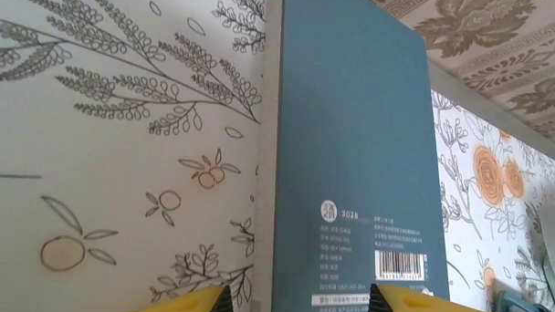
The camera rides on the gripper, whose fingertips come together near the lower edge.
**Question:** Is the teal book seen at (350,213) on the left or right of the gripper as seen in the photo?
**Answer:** right

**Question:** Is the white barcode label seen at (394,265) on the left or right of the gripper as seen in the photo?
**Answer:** right

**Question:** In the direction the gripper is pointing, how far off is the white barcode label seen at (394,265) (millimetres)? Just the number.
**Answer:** 34

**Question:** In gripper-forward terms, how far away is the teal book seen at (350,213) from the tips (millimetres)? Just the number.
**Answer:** 35

